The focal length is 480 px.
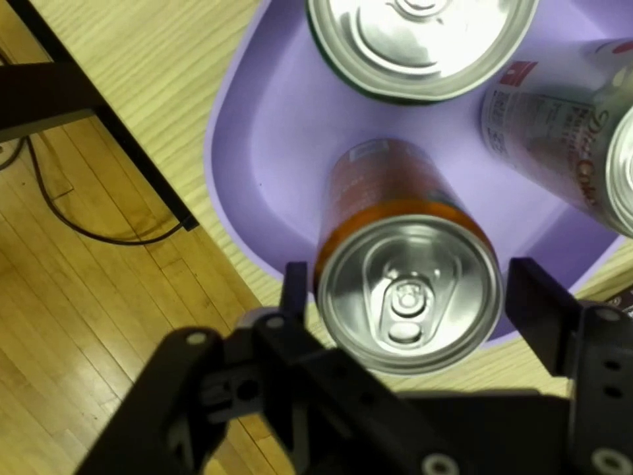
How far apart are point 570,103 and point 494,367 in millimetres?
178

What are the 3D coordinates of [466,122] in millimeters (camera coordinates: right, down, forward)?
(70, -54, 225)

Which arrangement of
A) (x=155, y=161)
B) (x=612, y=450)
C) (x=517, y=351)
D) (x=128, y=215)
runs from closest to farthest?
(x=612, y=450), (x=155, y=161), (x=517, y=351), (x=128, y=215)

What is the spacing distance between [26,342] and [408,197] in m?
1.303

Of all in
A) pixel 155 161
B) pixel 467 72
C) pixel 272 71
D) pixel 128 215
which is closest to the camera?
pixel 467 72

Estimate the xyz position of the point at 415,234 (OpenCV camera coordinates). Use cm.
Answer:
(2.8, -0.1, 13.5)

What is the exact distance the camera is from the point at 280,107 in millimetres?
221

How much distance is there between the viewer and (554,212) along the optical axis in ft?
0.792

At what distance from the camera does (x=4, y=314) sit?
1.162 meters

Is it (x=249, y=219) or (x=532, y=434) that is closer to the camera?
(x=532, y=434)

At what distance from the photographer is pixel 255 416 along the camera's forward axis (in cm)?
121.3

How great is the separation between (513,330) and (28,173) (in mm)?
1096

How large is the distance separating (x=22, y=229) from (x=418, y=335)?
1.171m

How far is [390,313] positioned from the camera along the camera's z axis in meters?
0.140

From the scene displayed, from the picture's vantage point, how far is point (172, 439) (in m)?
0.086

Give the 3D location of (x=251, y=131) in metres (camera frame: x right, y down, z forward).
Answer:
(-0.030, -0.049, 0.223)

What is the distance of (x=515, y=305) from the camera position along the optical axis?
0.517 ft

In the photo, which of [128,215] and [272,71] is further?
[128,215]

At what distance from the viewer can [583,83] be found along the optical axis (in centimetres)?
14.0

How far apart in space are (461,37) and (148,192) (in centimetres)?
99.8

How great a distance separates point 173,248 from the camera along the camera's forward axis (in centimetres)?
108.1
